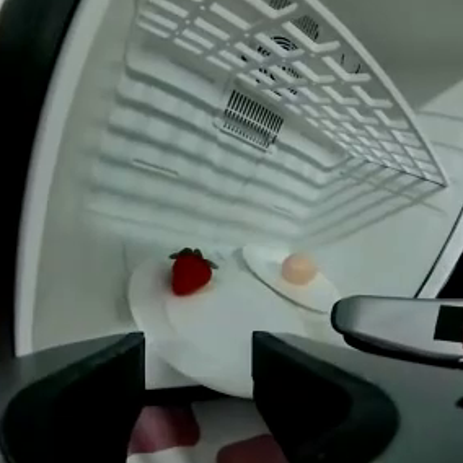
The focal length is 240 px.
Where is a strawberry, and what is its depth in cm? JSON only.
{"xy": [191, 271], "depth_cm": 18.6}
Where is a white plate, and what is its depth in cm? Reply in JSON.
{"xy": [318, 297], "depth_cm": 28.4}
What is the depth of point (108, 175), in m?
0.262
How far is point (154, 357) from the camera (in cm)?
13.7
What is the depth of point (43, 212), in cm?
6.9
